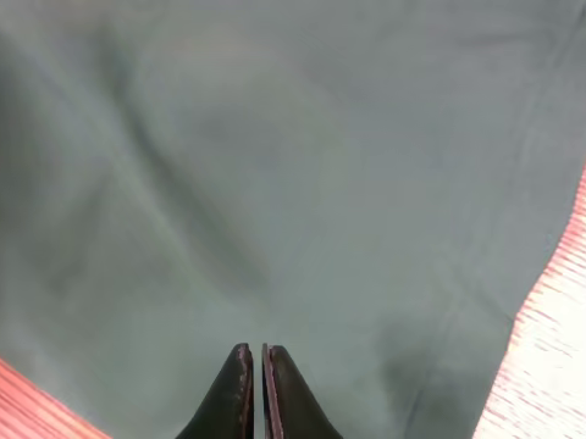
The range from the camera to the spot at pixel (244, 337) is 18.0cm.
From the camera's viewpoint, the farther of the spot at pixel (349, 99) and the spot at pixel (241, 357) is the spot at pixel (349, 99).
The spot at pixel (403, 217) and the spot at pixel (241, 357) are 9.9cm apart.
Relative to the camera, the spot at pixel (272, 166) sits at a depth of 16.7cm.
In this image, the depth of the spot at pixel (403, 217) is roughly 16.0cm.
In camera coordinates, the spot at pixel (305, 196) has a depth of 16.6cm.
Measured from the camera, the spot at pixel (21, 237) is 19.9cm away.
